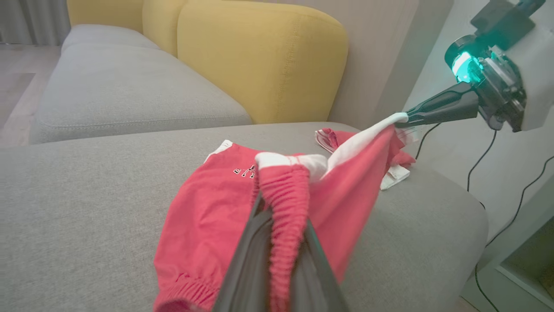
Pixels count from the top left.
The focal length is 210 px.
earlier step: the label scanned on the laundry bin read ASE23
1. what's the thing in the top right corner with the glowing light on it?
it's a robot arm with a gripper.
2. If you measured straight from the spot located at (283, 194) to pixel (434, 284) with a ruler, what would you get in millimeters? Answer in JSON.
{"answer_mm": 316}
3. Which is nearer to the camera, would you say: the spot located at (283, 194) or pixel (417, 182)? Answer in JSON.
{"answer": "spot located at (283, 194)"}
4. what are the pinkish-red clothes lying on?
the grey sofa seat
5. From the camera's viewpoint, is pixel (322, 72) closer in than pixel (296, 125)? Answer in JSON.
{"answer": false}
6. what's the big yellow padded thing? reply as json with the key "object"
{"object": "sofa back cushion"}
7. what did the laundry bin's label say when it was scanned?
the laundry bin's label read ASE23.
